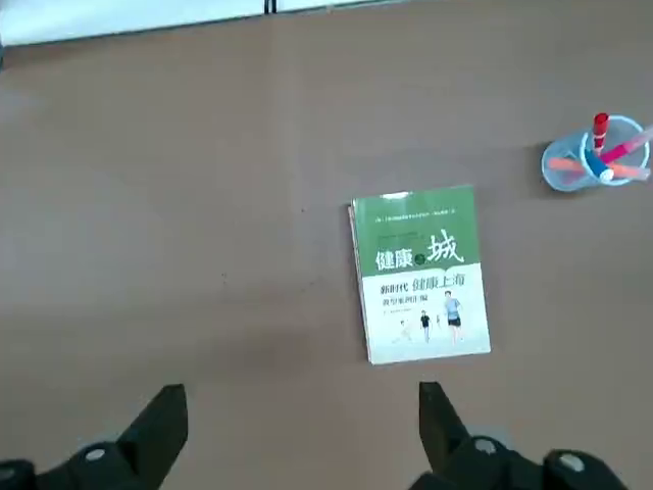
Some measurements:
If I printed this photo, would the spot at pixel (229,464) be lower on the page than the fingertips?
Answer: yes
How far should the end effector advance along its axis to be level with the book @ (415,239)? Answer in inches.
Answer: approx. 16.2in
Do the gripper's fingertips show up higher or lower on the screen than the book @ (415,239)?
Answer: lower
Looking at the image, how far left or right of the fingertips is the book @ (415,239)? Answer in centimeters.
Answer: 13.2cm to the right
